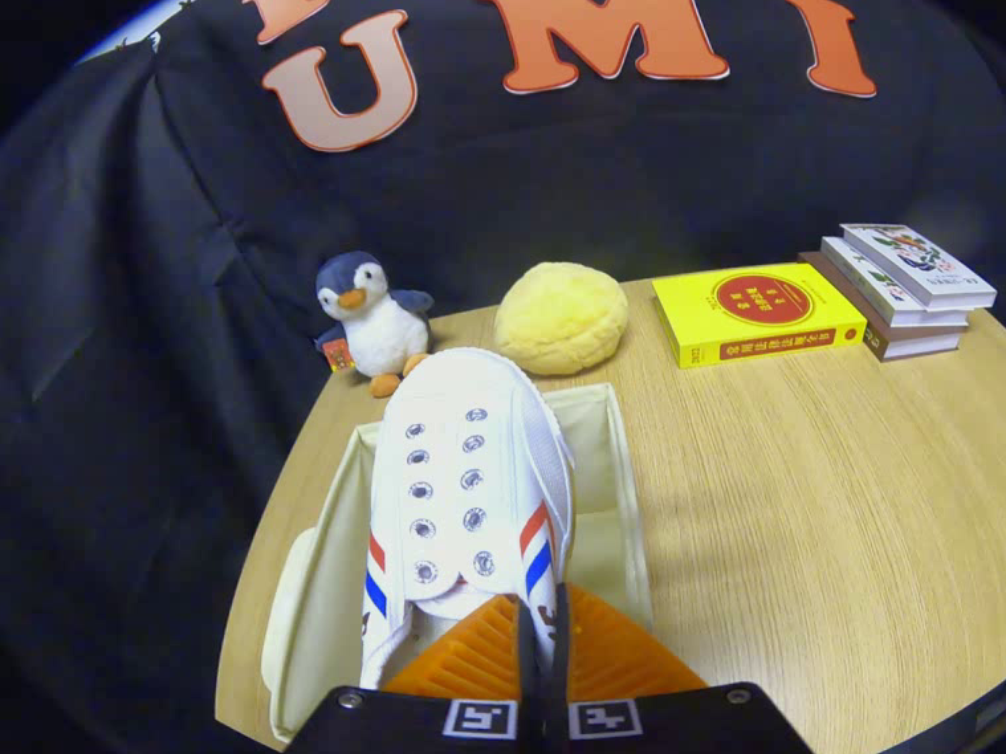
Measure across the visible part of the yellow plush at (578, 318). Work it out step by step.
Actual size ≈ 15.6 cm
Edge pixels: (496, 318), (627, 318)
Size in pixels = 627 − 496 = 131 px
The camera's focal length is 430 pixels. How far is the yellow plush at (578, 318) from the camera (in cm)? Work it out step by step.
Depth = focal length × actual size / size in pixels = 430 × 15.6 / 131 = 51.2 cm
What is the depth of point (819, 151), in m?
0.504
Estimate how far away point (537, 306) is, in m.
0.485
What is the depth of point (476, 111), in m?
0.545
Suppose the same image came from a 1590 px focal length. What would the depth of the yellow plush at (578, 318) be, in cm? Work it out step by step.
Depth = focal length × actual size / size in pixels = 1590 × 15.6 / 131 = 189.3 cm
